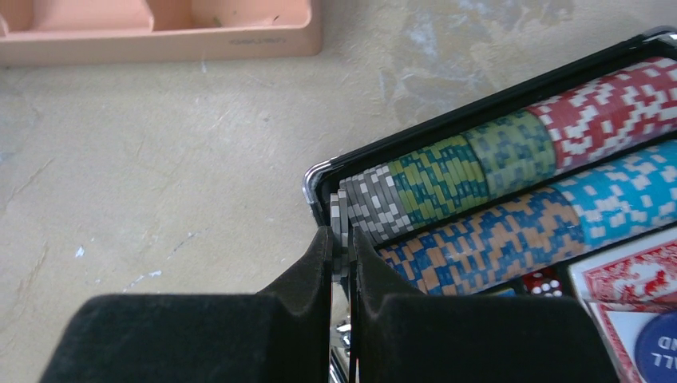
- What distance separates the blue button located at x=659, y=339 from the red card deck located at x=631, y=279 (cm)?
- 3.1 cm.
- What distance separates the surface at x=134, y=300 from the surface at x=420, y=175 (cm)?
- 15.1 cm.
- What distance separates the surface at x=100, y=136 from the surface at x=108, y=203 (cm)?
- 4.5 cm.
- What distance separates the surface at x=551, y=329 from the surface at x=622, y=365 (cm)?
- 21.9 cm.
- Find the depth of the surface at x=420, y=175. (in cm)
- 17.1 cm.
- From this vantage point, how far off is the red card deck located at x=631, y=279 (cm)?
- 18.7 cm.
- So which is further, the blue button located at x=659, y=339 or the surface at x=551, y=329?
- The blue button located at x=659, y=339.
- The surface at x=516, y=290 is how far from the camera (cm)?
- 19.1 cm.
